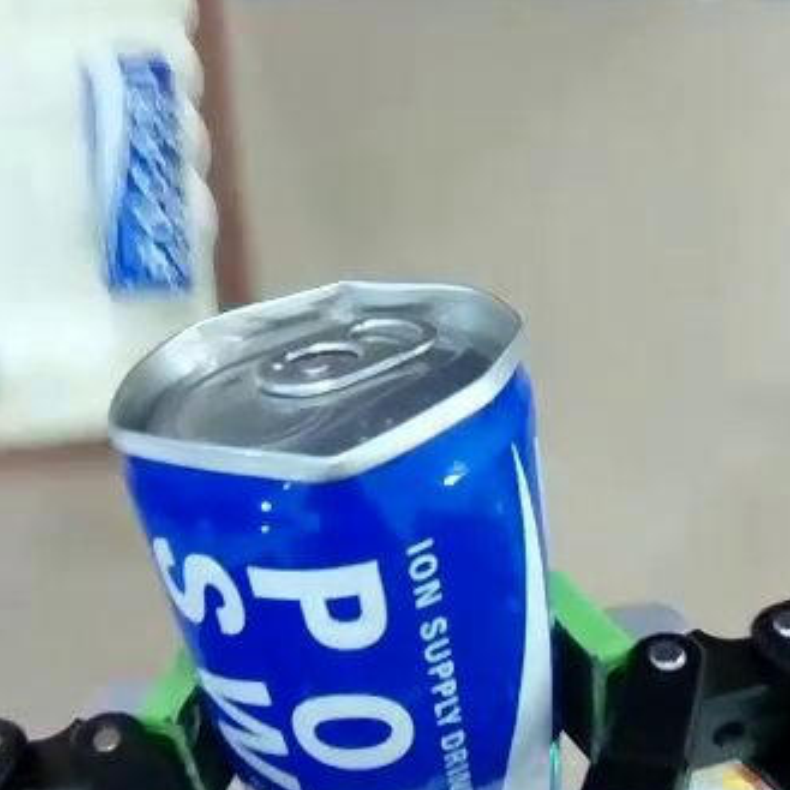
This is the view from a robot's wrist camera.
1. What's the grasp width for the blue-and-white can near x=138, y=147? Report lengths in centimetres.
5.7 centimetres.
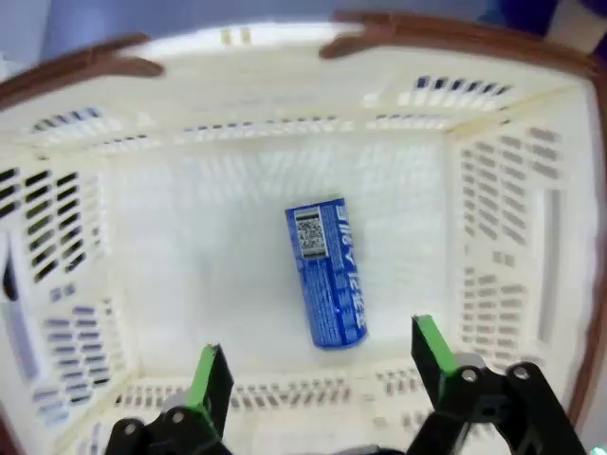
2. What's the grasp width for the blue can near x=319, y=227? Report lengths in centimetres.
5.1 centimetres.
